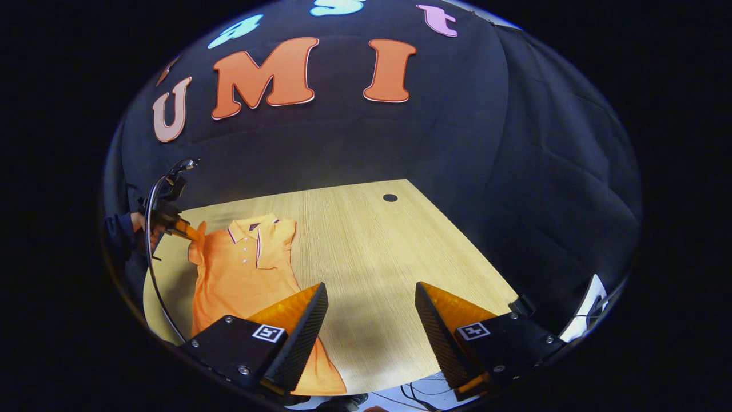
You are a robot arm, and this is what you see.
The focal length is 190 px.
Question: How long would a straight line from the spot at pixel x=370, y=291 to the spot at pixel x=370, y=204 be?
Options: 33.6 cm | 17.1 cm
Answer: 33.6 cm

Question: How far back from the spot at pixel x=427, y=287 is the spot at pixel x=211, y=216 along the optical axis?
Options: 71.4 cm | 20.9 cm | 38.6 cm
Answer: 38.6 cm

Question: Under 20 cm from the camera, the spot at pixel x=370, y=291?
Options: Yes | No
Answer: No

Question: Say how much deeper the spot at pixel x=370, y=204 sits than the spot at pixel x=341, y=280.
Options: 25.0 cm | 43.9 cm
Answer: 25.0 cm

Question: Any idea how far the spot at pixel x=427, y=287 is from the spot at pixel x=211, y=216?
Options: 129.4 cm | 221.7 cm | 75.6 cm | 379.8 cm
Answer: 75.6 cm

